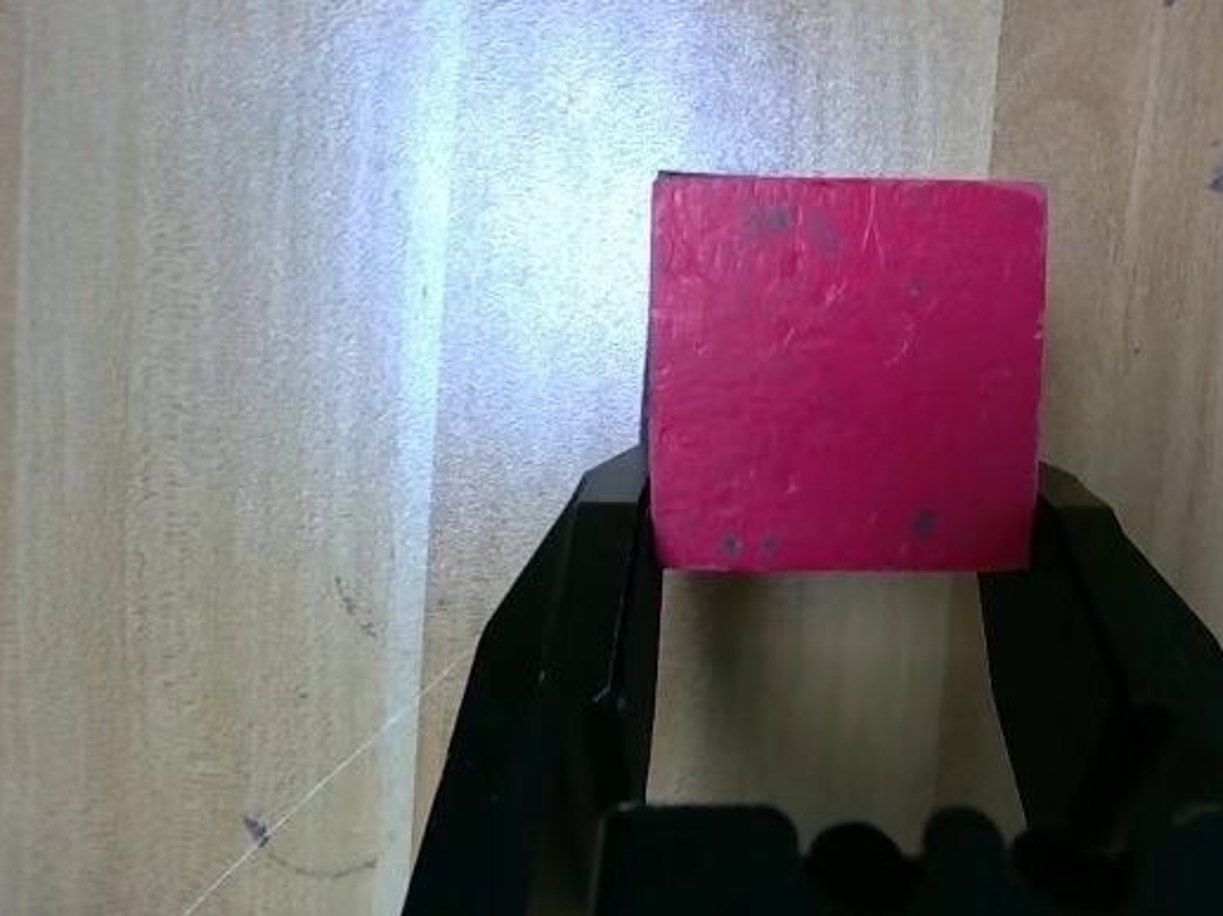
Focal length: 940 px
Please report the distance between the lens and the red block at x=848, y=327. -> 9.7 centimetres
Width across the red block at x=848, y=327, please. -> 4.1 centimetres
